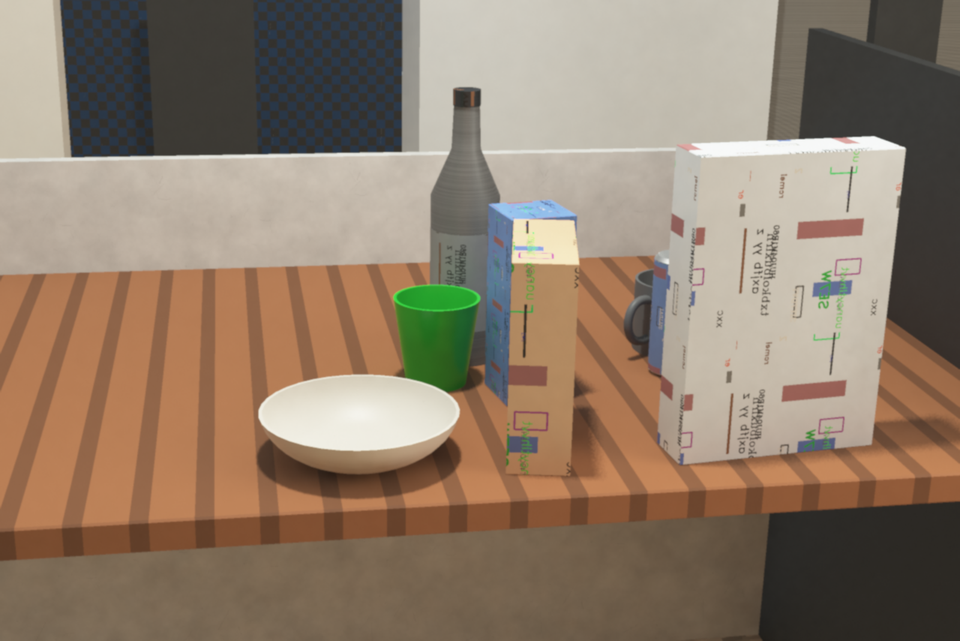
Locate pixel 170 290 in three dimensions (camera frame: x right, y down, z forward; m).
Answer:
(-0.396, -0.039, 1.822)

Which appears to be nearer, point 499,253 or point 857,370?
point 857,370

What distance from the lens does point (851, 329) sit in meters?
1.340

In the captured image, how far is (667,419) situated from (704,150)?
0.261 metres

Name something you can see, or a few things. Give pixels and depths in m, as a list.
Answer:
- bowl [358, 422]: 1.396 m
- bottle [463, 212]: 1.519 m

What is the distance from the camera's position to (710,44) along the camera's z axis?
347.9 centimetres

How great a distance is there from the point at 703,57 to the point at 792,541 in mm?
1693

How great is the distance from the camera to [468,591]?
2.140 m

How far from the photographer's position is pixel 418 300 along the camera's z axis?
1537 millimetres

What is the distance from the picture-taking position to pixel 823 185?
128.4 cm

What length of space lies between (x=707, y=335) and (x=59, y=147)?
2.162 metres

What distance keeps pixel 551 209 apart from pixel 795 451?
13.44 inches

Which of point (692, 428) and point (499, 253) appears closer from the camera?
point (692, 428)

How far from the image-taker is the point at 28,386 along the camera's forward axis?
58.82 inches

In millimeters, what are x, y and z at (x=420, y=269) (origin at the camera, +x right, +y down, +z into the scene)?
(-81, -70, 1934)

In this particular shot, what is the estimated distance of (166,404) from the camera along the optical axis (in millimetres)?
1454

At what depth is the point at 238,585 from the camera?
2072 millimetres

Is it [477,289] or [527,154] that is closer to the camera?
[477,289]
